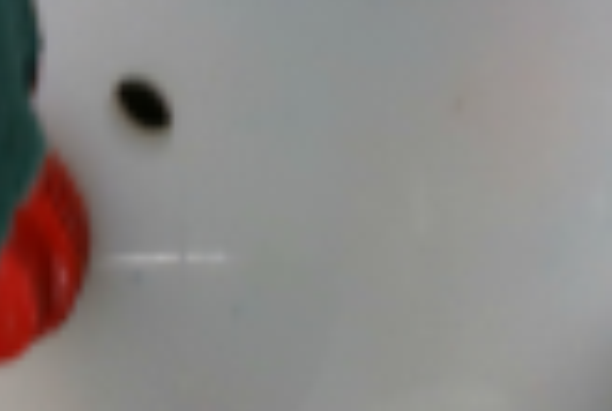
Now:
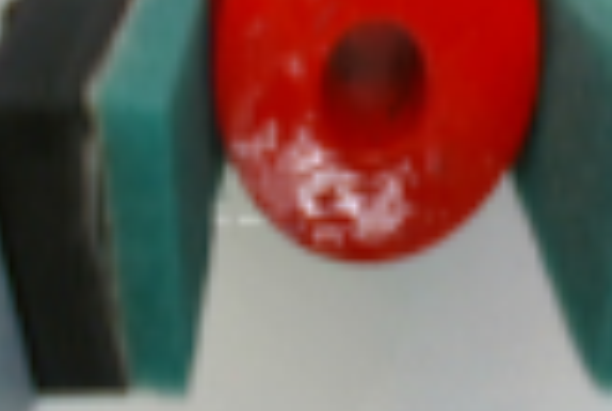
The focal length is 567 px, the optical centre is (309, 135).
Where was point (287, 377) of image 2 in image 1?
[264, 315]
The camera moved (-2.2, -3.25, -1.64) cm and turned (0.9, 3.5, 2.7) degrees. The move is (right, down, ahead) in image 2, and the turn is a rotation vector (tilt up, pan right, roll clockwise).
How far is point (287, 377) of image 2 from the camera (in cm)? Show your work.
In image 1: (264, 315)
Lens distortion: too large to triangulate
Depth by eye: about 27.8 cm
